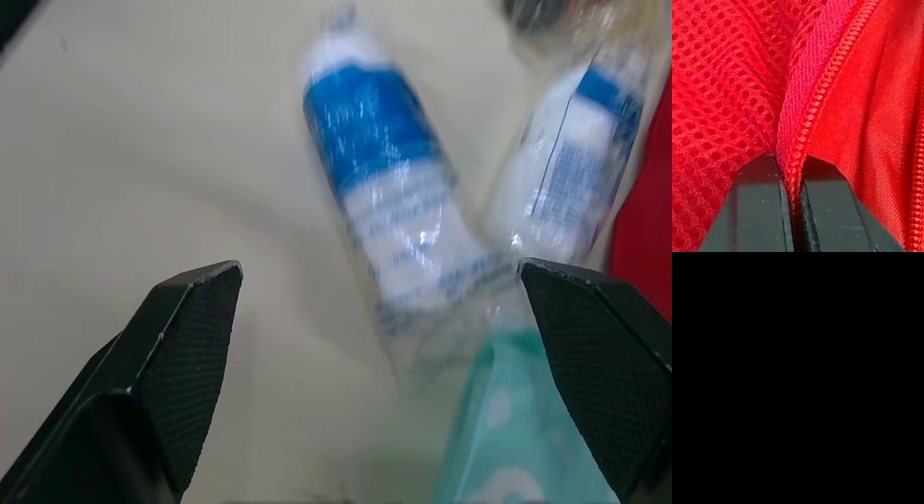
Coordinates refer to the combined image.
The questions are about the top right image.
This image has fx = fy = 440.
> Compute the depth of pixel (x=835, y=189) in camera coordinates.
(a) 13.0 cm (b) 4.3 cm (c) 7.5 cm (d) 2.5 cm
c
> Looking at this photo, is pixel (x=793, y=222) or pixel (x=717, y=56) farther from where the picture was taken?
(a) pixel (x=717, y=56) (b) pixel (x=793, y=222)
a
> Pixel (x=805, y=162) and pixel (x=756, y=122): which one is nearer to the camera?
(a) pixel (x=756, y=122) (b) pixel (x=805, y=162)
b
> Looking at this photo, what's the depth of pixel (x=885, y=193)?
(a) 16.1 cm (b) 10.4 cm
b
